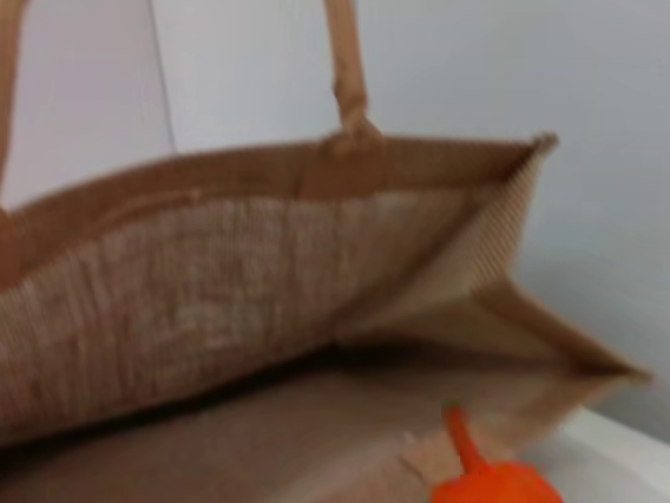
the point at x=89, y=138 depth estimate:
0.92 m.
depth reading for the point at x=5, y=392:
0.41 m.
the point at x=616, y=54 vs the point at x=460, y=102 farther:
The point at x=460, y=102.
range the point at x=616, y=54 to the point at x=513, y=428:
0.22 m.
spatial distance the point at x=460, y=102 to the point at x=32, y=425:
0.36 m.
